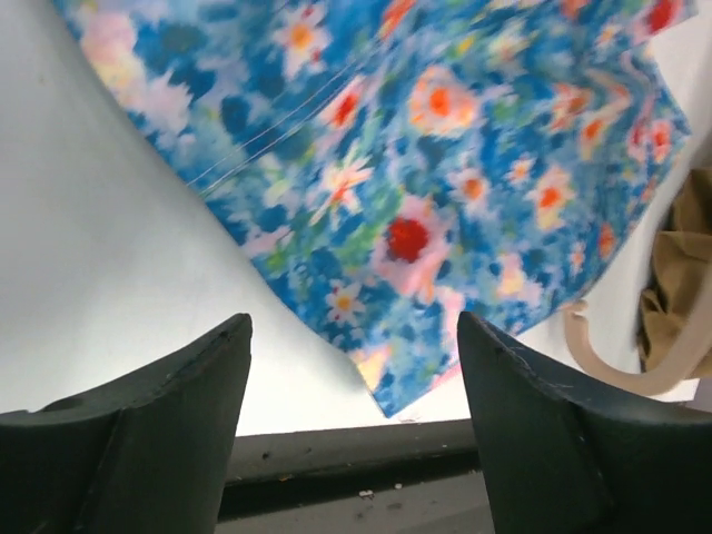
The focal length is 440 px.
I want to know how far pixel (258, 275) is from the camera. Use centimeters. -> about 18.1 cm
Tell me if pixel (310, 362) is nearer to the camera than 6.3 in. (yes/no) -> no
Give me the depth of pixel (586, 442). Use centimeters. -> about 6.5 cm
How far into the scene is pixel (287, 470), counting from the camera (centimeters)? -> about 22.5 cm
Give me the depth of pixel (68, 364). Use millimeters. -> about 149 mm
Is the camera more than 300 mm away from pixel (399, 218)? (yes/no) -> no
